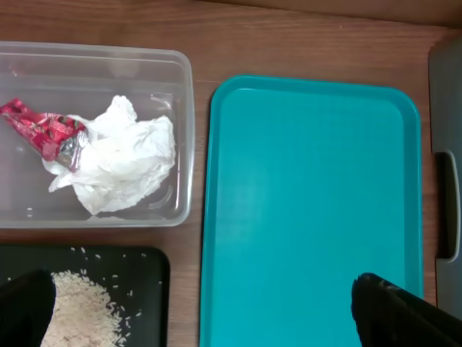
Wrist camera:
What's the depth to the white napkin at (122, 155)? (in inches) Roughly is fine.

It's 15 in away.

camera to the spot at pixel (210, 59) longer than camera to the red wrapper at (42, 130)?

yes

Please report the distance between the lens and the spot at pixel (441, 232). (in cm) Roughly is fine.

Approximately 48 cm.

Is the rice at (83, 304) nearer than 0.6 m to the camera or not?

yes

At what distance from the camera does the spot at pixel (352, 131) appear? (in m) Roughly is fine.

0.47 m.

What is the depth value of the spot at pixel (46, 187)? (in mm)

It's roughly 382 mm from the lens.

